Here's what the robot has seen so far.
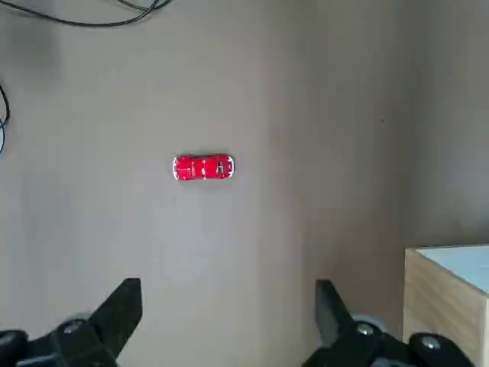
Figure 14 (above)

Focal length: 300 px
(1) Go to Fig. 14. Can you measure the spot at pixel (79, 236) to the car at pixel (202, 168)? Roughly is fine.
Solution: 297 millimetres
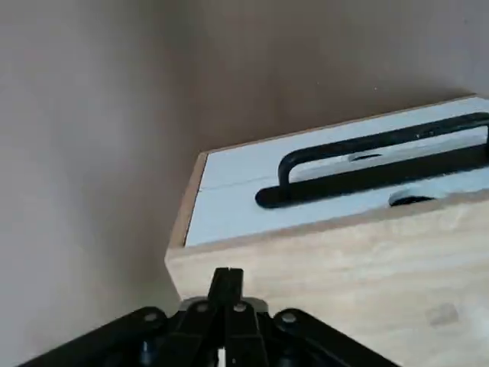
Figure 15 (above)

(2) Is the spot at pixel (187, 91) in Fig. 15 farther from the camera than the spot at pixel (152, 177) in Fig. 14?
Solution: nope
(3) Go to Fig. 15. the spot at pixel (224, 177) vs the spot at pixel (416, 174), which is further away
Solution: the spot at pixel (224, 177)
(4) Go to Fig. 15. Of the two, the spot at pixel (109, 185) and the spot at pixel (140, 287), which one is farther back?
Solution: the spot at pixel (140, 287)
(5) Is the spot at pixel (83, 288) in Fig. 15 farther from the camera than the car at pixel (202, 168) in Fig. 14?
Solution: nope
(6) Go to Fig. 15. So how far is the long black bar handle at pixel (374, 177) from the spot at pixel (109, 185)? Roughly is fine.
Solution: 327 millimetres
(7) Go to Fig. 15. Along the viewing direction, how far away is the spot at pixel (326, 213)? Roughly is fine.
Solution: 205 millimetres
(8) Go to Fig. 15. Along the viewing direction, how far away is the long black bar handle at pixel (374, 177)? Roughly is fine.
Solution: 223 millimetres
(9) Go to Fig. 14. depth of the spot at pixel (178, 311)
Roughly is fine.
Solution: 630 millimetres
